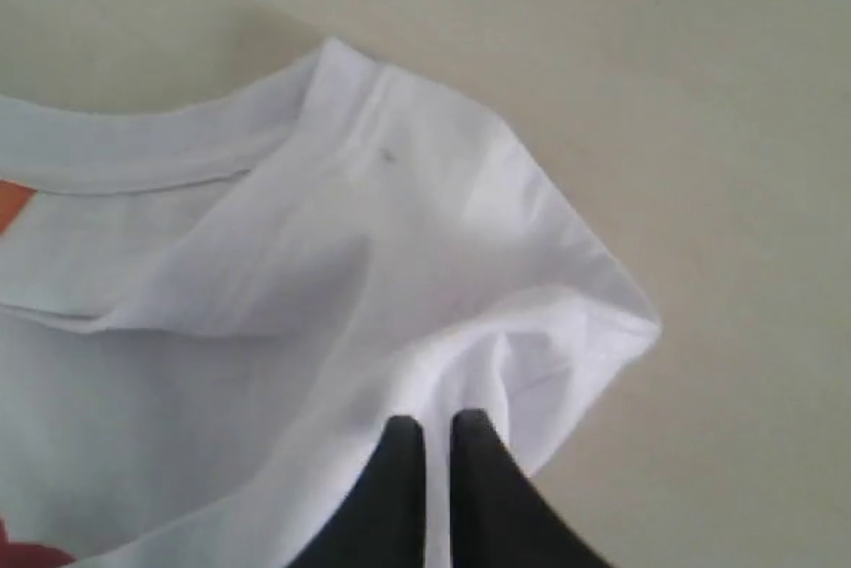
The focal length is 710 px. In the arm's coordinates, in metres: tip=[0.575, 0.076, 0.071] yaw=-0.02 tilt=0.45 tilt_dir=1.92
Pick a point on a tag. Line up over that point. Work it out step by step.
Tag: pixel (2, 200)
Going straight down, the gripper lands at: (478, 423)
Error right in the image ≈ -0.136 m
Error up in the image ≈ 0.057 m
Image right, in the arm's axes = (cos(yaw), sin(yaw)) = (cos(-0.02), sin(-0.02)) = (1.000, -0.020)
Image up, in the arm's axes = (-sin(yaw), cos(yaw)) = (0.020, 1.000)
Move = error right · image right + error up · image up = -0.136 · (1.000, -0.020) + 0.057 · (0.020, 1.000) = (-0.135, 0.060) m
Target = tip + move = (0.575, 0.076) + (-0.135, 0.060) = (0.440, 0.136) m
Length of the move = √((-0.135)² + 0.060²) = 0.148 m
Lined up to begin with (within 0.02 m)? 0.148 ≥ 0.02, so no
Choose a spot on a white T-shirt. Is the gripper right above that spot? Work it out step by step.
White T-shirt: pixel (260, 272)
Going straight down, the gripper lands at: (478, 423)
Error right in the image ≈ -0.056 m
Error up in the image ≈ 0.037 m
Image right, in the arm's axes = (cos(yaw), sin(yaw)) = (cos(-0.02), sin(-0.02)) = (1.000, -0.020)
Image up, in the arm's axes = (-sin(yaw), cos(yaw)) = (0.020, 1.000)
Move = error right · image right + error up · image up = -0.056 · (1.000, -0.020) + 0.037 · (0.020, 1.000) = (-0.055, 0.038) m
Target = tip + move = (0.575, 0.076) + (-0.055, 0.038) = (0.520, 0.114) m
Length of the move = √((-0.055)² + 0.038²) = 0.067 m
Lined up (within 0.02 m)? 0.067 ≥ 0.02, so no
